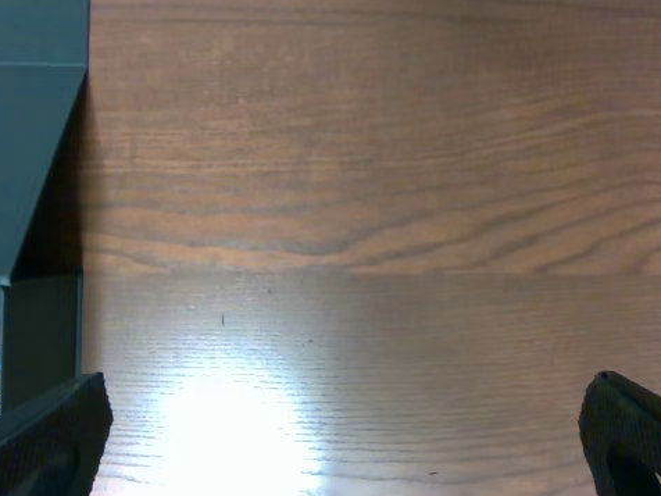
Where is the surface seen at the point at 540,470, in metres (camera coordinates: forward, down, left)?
(0.352, 0.173, -0.164)

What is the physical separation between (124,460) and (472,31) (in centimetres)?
44.0

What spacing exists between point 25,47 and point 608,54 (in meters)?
0.457

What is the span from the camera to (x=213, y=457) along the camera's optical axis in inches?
14.25

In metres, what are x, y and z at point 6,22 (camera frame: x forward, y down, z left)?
(0.356, -0.183, 0.263)

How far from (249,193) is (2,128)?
188mm

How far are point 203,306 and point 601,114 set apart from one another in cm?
34.1

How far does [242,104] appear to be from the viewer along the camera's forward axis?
352 mm

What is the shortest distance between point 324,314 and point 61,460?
0.280 m

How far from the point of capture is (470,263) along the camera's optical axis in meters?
0.349

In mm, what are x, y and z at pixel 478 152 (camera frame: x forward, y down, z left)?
(346, -73, -113)

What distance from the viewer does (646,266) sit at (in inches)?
13.56

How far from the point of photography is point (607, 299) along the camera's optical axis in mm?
346

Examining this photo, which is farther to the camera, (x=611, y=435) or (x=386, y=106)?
(x=386, y=106)

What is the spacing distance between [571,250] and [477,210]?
0.078m

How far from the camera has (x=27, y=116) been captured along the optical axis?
0.331 m

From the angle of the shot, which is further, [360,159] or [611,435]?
[360,159]

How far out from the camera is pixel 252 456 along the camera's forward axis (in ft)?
1.183

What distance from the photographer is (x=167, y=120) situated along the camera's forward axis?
355mm

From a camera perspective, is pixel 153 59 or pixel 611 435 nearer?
pixel 611 435

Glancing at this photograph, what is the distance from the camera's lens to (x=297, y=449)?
0.359 m
